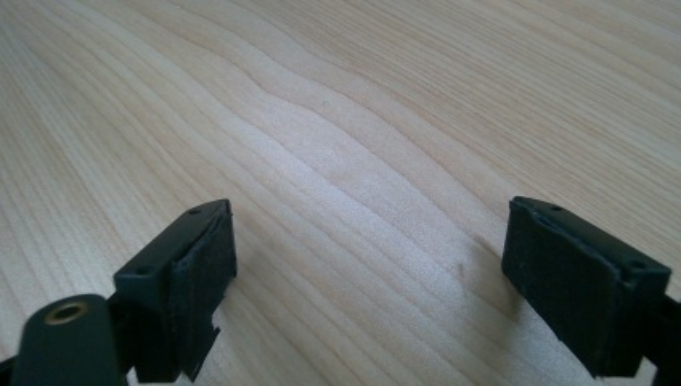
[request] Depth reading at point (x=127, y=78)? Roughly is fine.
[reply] Roughly 138 mm.
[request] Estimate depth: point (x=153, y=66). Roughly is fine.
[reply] Roughly 142 mm.
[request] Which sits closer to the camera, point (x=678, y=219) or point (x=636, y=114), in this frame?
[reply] Point (x=678, y=219).
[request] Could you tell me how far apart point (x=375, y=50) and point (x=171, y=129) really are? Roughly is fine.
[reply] Roughly 87 mm.
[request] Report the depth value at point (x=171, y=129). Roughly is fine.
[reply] Roughly 126 mm.
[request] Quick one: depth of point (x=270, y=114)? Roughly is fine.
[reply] Roughly 130 mm.
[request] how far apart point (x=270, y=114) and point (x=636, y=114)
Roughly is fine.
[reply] Roughly 138 mm.
